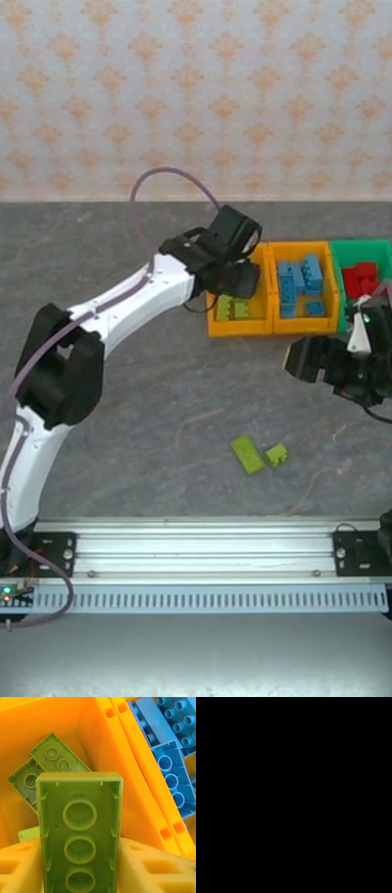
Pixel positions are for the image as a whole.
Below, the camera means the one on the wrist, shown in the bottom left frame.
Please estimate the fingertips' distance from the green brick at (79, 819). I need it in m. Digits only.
0.02

